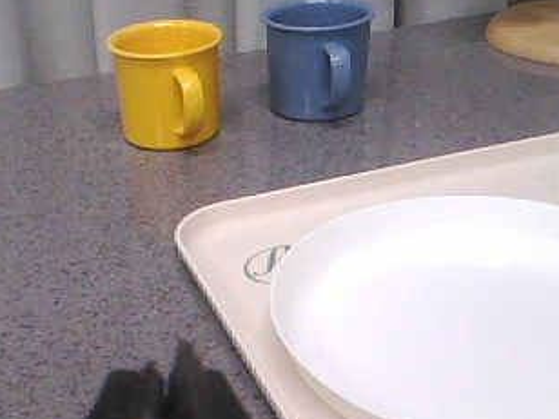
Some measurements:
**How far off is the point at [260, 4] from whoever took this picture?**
773 mm

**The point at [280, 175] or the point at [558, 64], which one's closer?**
the point at [280, 175]

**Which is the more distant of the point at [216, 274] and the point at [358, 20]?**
the point at [358, 20]

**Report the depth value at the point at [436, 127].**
624 mm

